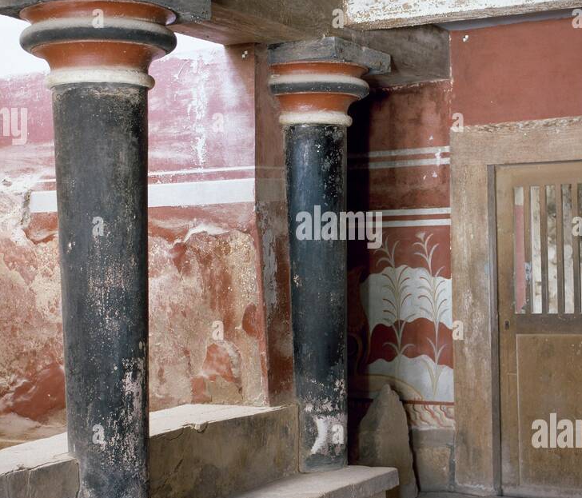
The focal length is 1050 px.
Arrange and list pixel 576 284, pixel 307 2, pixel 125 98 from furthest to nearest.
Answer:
pixel 576 284, pixel 307 2, pixel 125 98

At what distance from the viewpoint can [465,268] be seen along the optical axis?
6359mm

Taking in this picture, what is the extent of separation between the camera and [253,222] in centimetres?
535

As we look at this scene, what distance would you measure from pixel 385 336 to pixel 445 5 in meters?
2.32

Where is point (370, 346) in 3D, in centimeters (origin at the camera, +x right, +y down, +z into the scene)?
(51, 63, 673)

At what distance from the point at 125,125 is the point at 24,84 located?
2.38 metres

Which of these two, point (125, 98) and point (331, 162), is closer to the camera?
point (125, 98)

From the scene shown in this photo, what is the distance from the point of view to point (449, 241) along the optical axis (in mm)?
6451

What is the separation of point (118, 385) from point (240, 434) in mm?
1100

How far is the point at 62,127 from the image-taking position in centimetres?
409

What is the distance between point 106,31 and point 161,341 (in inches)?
84.0

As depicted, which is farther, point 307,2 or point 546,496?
point 546,496

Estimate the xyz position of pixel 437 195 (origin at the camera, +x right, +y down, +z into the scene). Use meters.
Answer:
(0.91, -0.33, 6.50)

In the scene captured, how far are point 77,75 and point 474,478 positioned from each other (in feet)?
11.9

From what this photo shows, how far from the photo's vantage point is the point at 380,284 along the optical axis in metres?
6.70

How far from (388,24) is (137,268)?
2085mm

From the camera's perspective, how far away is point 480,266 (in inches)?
248

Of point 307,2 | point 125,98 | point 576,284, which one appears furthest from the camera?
point 576,284

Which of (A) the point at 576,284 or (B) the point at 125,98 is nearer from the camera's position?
(B) the point at 125,98

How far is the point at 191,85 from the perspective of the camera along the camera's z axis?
5562 millimetres

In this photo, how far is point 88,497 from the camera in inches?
158

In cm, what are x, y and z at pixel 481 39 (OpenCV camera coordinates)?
(115, -127, 632)

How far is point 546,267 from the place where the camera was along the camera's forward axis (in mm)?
6151
